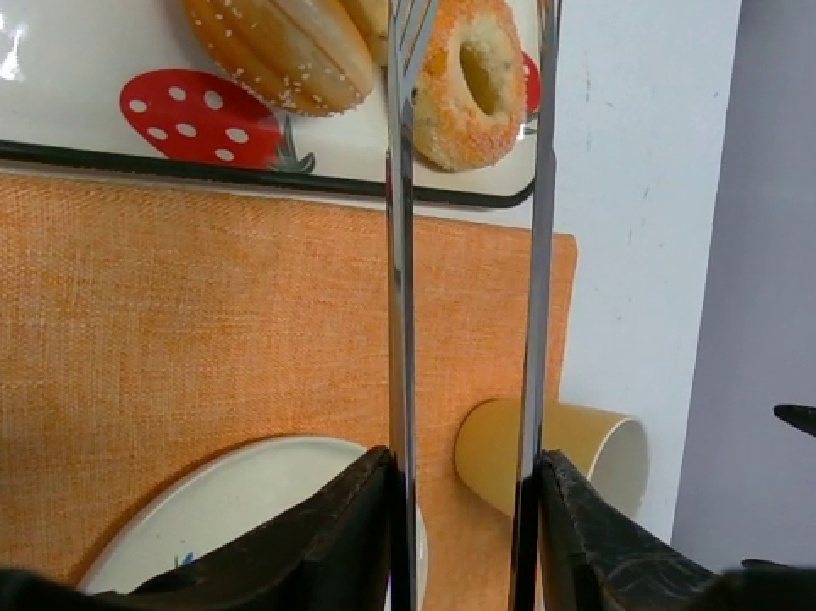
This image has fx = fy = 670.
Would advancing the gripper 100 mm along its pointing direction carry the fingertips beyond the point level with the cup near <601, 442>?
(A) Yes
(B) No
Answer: B
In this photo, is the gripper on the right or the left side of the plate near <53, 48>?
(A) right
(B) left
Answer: A
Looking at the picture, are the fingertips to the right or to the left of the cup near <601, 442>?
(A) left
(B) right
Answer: A
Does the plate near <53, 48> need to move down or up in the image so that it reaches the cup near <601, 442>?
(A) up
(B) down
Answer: B
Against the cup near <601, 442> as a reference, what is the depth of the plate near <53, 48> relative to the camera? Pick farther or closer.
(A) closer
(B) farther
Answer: A
